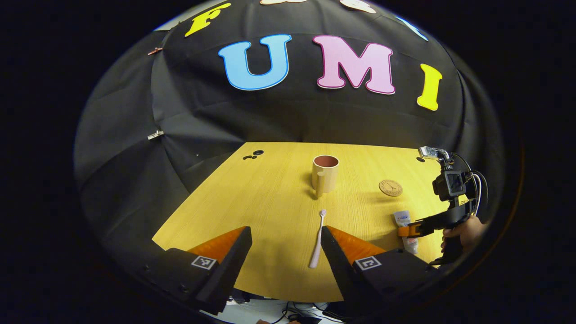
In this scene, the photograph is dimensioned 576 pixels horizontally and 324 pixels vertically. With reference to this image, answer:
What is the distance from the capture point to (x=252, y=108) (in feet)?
2.03

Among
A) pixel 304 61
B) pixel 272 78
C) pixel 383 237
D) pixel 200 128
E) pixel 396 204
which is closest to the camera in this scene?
pixel 383 237

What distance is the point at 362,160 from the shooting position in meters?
0.56

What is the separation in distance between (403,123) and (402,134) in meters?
0.07

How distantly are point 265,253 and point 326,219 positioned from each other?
0.565 ft

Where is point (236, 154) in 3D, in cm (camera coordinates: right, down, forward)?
(-25.5, -6.6, 68.9)

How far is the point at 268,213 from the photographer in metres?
0.36

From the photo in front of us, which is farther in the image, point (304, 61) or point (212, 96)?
point (212, 96)

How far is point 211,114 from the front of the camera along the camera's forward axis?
2.096 feet

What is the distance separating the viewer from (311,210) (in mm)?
360

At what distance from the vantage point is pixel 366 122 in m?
0.58

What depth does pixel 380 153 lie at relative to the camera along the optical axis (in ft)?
1.98

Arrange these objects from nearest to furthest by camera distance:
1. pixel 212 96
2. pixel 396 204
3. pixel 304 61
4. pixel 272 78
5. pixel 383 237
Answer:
pixel 383 237 < pixel 396 204 < pixel 304 61 < pixel 272 78 < pixel 212 96

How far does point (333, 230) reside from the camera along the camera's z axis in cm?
13.3

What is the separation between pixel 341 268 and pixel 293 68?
660 millimetres

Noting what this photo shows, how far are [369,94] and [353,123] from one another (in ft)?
0.60

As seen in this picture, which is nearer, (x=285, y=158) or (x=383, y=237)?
(x=383, y=237)

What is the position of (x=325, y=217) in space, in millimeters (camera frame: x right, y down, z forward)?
(98, 149, 336)

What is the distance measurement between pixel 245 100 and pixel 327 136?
444 millimetres

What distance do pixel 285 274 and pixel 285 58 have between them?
766 millimetres

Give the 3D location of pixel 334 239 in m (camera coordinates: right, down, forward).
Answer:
(0.045, 0.080, 0.115)

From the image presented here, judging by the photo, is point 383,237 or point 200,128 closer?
point 383,237

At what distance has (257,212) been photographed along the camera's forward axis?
0.36 metres
